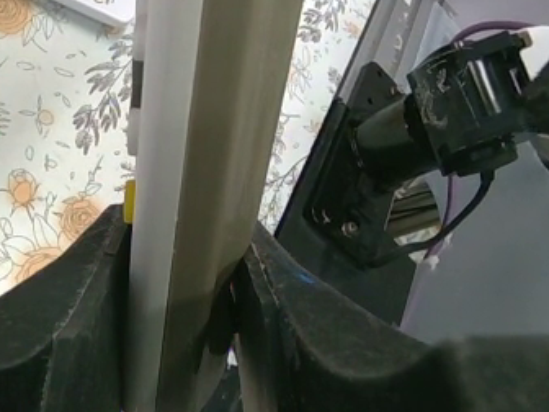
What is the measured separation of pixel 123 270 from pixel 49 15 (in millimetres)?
306

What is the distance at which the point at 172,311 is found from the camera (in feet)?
0.345

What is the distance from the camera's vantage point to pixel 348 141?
1.728 feet

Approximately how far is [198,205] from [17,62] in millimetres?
303

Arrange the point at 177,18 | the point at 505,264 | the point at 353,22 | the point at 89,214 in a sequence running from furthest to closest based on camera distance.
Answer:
the point at 505,264 > the point at 353,22 > the point at 89,214 > the point at 177,18

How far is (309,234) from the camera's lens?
47.3 centimetres

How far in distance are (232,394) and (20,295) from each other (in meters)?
0.315

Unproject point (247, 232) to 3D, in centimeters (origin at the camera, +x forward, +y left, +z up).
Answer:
(10.9, 0.5, -0.4)

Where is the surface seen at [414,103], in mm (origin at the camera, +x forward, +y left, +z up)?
(487, -102, 76)

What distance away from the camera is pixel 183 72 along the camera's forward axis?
0.258ft

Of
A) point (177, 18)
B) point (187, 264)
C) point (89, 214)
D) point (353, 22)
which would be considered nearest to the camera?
point (177, 18)

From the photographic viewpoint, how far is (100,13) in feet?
1.249

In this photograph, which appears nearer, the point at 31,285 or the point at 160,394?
the point at 31,285

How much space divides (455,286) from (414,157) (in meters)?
0.140

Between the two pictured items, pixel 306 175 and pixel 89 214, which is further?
pixel 306 175

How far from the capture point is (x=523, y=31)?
428mm

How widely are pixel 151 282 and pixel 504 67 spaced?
0.383 m

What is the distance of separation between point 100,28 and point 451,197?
0.356 meters

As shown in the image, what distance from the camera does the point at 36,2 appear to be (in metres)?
0.371

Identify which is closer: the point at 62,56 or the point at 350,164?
the point at 62,56

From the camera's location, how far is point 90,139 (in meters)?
0.369

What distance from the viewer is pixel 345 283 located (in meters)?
0.484

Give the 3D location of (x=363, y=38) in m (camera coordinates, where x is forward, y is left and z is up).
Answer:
(0.610, -0.083, 0.159)
